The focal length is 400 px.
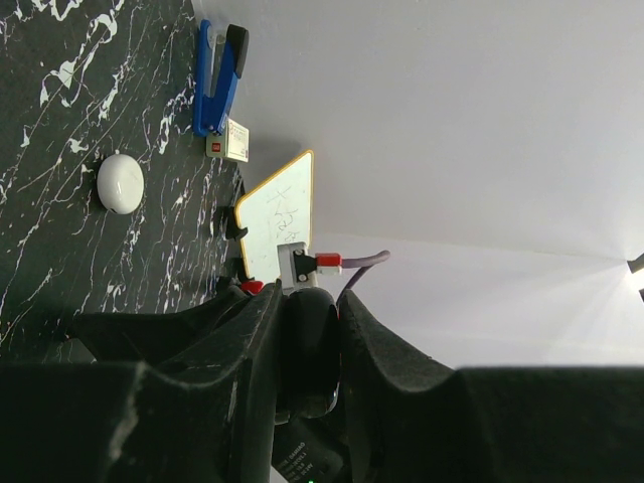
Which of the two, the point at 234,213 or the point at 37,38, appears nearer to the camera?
the point at 37,38

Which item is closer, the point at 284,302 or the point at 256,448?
the point at 256,448

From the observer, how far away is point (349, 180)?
83.8cm

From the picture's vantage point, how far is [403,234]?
101.7cm

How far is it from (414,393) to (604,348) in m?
1.09

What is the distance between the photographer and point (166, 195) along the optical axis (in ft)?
1.47

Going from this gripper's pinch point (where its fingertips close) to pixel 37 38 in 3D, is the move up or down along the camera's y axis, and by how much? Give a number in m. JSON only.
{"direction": "up", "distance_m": 0.146}

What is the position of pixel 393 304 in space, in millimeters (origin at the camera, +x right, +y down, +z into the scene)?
(190, 144, 948)

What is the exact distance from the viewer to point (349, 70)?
1.941ft

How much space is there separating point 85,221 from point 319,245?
0.75 meters

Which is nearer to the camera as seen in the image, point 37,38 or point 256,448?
point 256,448

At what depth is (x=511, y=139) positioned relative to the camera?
26.79 inches

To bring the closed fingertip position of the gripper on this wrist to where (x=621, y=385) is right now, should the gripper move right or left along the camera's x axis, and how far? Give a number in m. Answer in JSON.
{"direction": "right", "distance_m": 0.027}

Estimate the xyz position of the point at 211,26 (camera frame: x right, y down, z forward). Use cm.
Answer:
(-13.8, -29.2, 52.4)

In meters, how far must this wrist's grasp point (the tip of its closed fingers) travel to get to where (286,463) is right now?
0.17

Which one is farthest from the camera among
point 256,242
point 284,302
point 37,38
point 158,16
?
point 256,242

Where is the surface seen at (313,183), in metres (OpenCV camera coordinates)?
(-0.003, -0.127, 0.832)

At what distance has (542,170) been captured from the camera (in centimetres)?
74.1

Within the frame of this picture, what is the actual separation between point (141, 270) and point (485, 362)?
77.5 centimetres

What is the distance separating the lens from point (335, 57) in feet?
1.88

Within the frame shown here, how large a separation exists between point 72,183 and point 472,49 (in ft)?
1.71

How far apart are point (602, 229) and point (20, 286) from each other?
107.0 cm

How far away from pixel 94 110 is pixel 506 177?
2.368ft

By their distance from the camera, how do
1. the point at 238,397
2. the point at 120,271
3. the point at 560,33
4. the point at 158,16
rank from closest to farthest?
the point at 238,397 → the point at 120,271 → the point at 158,16 → the point at 560,33

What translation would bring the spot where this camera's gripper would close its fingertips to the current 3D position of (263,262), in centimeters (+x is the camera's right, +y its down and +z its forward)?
(-10.5, 1.8, 66.9)

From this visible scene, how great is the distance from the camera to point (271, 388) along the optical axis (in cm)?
10.9

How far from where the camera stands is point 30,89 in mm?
238
